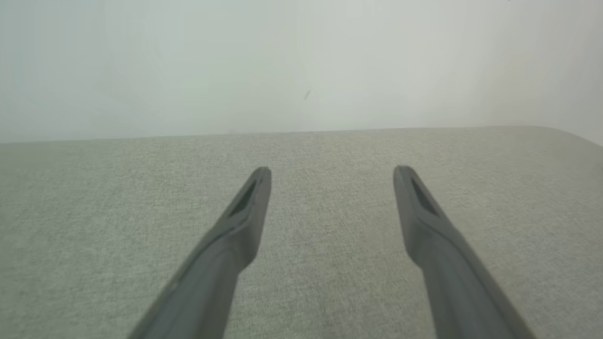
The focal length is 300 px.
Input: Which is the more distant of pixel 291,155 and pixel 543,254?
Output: Pixel 291,155.
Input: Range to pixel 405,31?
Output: 501 mm.
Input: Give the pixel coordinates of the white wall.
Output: 303,25
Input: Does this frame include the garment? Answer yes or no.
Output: No.
